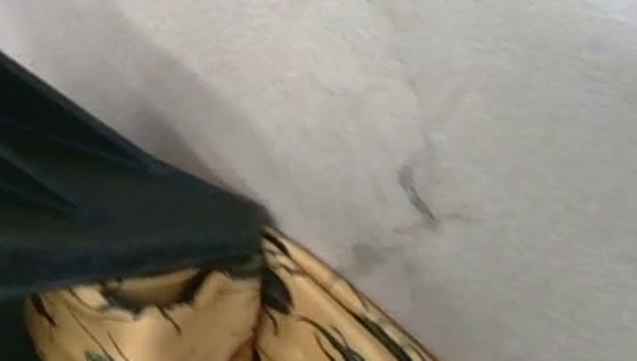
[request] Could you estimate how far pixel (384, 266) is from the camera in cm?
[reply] Depth: 16.3 cm.
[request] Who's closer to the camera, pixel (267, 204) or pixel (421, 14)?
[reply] Closer: pixel (421, 14)
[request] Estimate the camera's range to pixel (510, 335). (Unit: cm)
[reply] Somewhere near 14.8 cm.
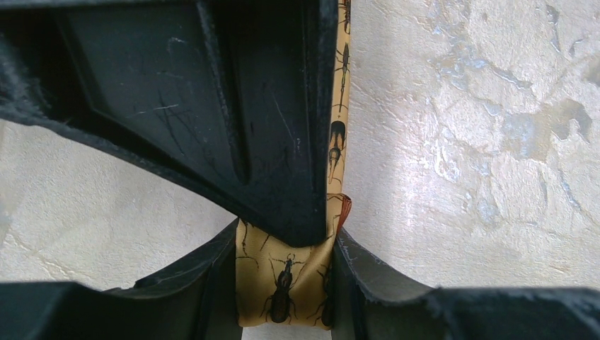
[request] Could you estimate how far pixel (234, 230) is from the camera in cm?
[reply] Depth: 11.7 cm.
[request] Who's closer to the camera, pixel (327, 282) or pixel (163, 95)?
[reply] Closer: pixel (163, 95)
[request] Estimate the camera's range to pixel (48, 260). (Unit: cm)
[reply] Somewhere near 15.3 cm.
